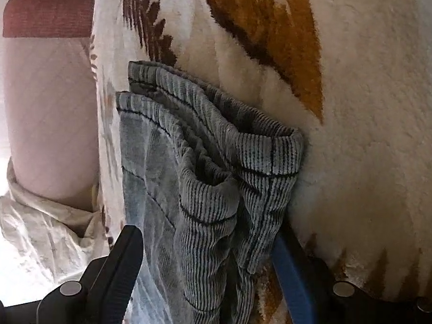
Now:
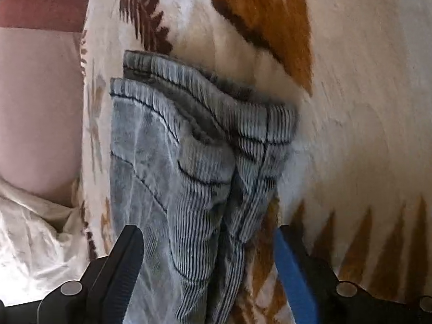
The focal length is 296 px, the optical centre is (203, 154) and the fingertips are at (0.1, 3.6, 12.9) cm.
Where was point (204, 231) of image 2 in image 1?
[209, 267]
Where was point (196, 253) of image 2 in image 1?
[203, 287]
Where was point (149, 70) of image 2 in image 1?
[154, 83]
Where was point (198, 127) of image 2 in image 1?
[204, 151]
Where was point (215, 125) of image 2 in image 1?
[219, 153]
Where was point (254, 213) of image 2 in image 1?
[261, 246]
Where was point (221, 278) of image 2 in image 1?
[233, 303]
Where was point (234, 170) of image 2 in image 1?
[240, 202]
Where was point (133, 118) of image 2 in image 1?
[142, 132]
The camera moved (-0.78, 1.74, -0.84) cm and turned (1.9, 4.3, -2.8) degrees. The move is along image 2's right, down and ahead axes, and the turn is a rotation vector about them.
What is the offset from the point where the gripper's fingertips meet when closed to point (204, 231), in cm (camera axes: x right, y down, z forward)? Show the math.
Same point in image 1: (209, 267)
Lens distortion: small
With the camera's turn undone = (209, 267) rotated by (-1.9, -4.3, 2.8) degrees = (181, 278)
Disparity in y = 278 − 231 = 47 px
Pixels from centre = 278 − 154 = 124 px
Depth = (focal length × move down − pixels from centre × move ahead) ÷ disparity = (296 × 1.74 − 124 × (-0.84)) ÷ 47 = (515.04 − (-104.16)) ÷ 47 = 619.2 ÷ 47 = 13.2 cm
Right of the camera = (x − centre x) × depth ÷ focal length = (204 − 203) × 13.2 ÷ 296 = 0.0 cm
Down from the camera = (y − centre y) × depth ÷ focal length = (231 − 154) × 13.2 ÷ 296 = 3.4 cm
From the fingertips = (right, down, depth) − fingertips = (0.0, 3.4, 13.2) − (0.1, 3.6, 12.9) = (-0.1, -0.2, 0.3) cm
Between the fingers? yes
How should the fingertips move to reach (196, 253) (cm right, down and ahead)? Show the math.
Same point in image 1: (203, 287)
Lens distortion: too large to triangulate
Depth ≈ 12.9 cm
Right of the camera = (x − centre x) × depth ÷ focal length = (196 − 203) × 12.9 ÷ 296 = -0.3 cm
Down from the camera = (y − centre y) × depth ÷ focal length = (253 − 154) × 12.9 ÷ 296 = 4.3 cm
From the fingertips = (right, down, depth) − fingertips = (-0.3, 4.3, 12.9) − (0.1, 3.6, 12.9) = (-0.4, 0.7, 0.0) cm
Between the fingers? yes
